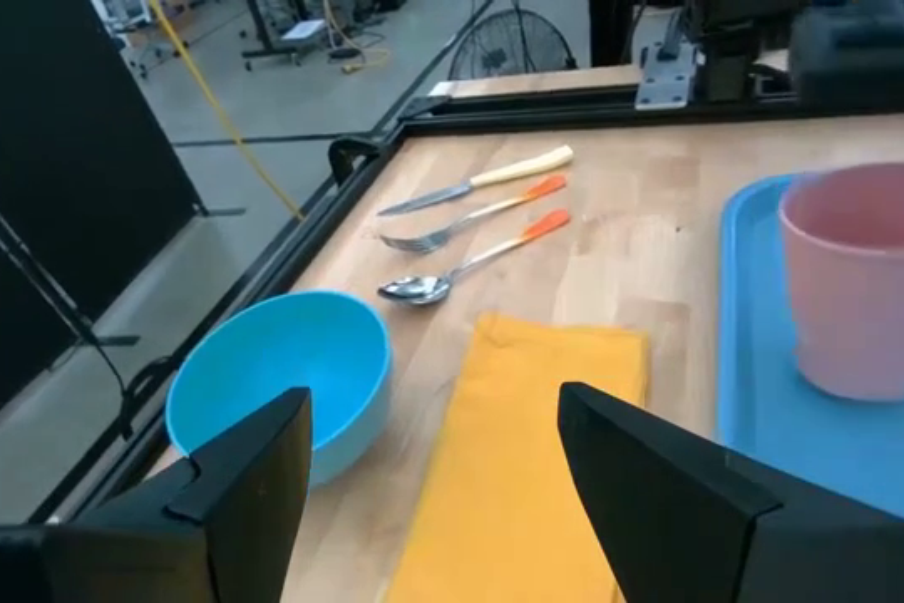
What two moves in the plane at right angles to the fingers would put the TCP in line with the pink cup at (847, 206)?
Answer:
I'd say 239 mm right and 8 mm up.
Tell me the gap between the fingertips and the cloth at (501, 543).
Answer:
Roughly 219 mm.
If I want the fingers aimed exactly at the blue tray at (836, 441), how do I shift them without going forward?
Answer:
Adjust 237 mm right and 113 mm down.
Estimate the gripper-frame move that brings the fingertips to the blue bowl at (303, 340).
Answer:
It's 69 mm left, 108 mm down and 279 mm forward.
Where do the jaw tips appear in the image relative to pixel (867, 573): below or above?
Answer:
In the image, the jaw tips are above pixel (867, 573).
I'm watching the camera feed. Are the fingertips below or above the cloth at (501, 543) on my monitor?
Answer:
In the shot, the fingertips are above the cloth at (501, 543).
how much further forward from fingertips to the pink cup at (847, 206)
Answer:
Close to 192 mm.
